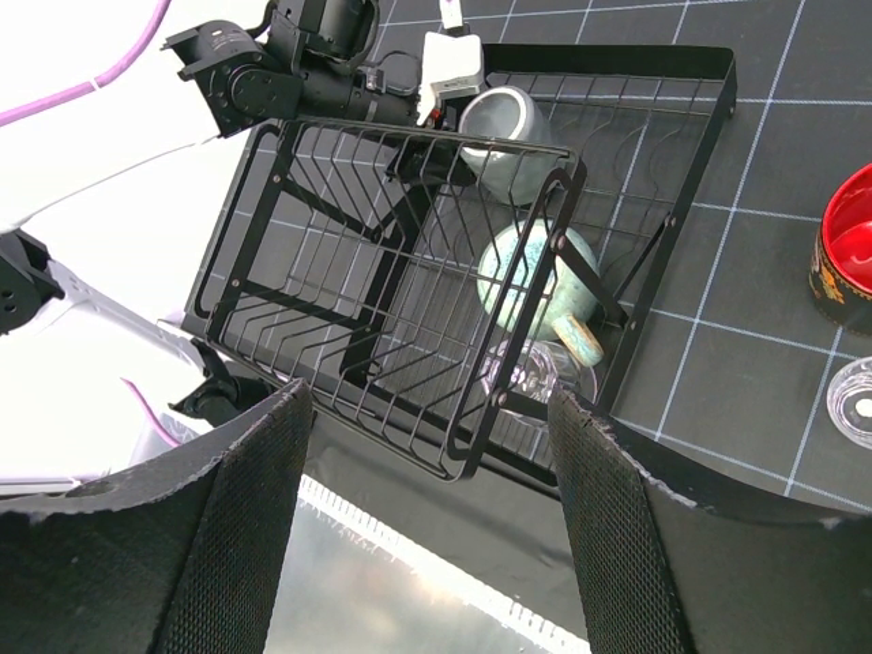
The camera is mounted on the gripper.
Are my finger tips less than 0.5 m off from the speckled mug seen at (562, 319)? Return a boolean.
true
